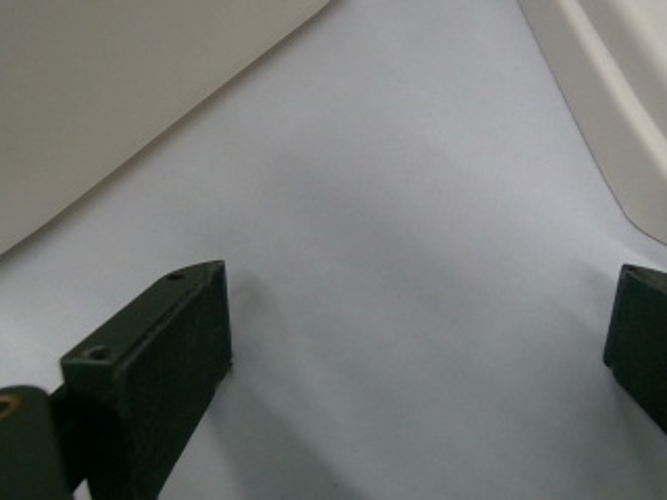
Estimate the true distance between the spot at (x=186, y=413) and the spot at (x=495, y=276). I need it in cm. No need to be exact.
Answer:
7 cm
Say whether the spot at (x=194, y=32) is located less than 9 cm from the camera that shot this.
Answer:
no
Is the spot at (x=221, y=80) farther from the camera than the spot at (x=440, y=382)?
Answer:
yes
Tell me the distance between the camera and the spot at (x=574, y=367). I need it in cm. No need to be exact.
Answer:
9 cm
